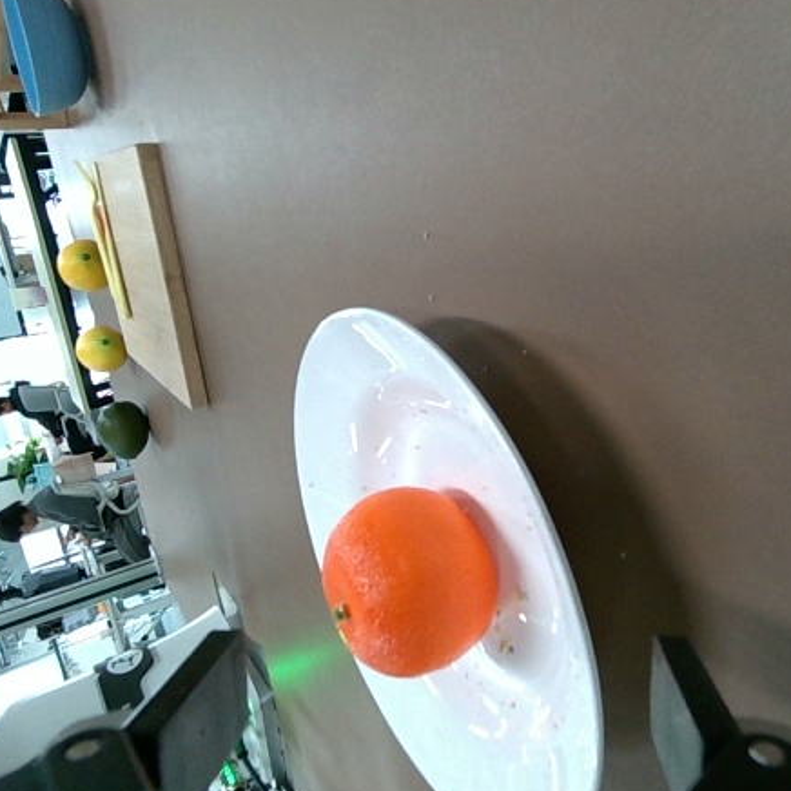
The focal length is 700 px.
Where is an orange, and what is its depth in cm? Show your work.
Pixel: (410, 570)
Edges: (371, 496), (447, 663)
Span in pixels = √((447 − 371)² + (663 − 496)²) = 183 px
Actual span ≈ 7.1 cm
Distance = focal length × actual span ÷ span in pixels = 700 × 7.1 ÷ 183 = 27.2 cm
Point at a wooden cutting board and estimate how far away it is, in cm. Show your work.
Pixel: (160, 331)
Edges: (122, 149), (169, 390)
Span in pixels = √((169 − 122)² + (390 − 149)²) = 246 px
Actual span ≈ 23.5 cm
Distance = focal length × actual span ÷ span in pixels = 700 × 23.5 ÷ 246 = 66.9 cm
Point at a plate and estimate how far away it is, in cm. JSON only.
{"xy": [499, 728], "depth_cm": 30.0}
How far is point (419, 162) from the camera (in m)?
0.270
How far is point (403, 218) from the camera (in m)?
0.290
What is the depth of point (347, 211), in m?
0.331
